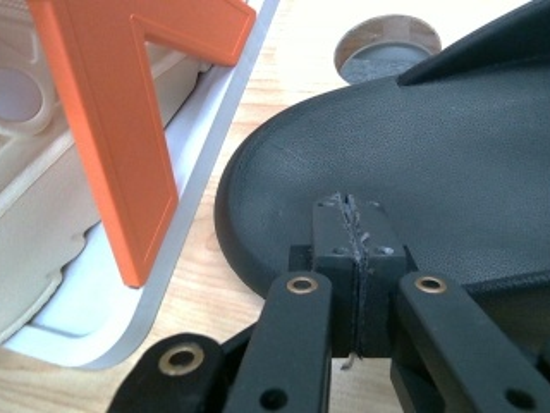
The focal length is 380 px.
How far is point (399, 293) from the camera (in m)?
0.071
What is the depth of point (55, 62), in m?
0.098
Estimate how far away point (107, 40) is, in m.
0.110
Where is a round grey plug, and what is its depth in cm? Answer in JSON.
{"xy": [387, 42], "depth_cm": 19.5}
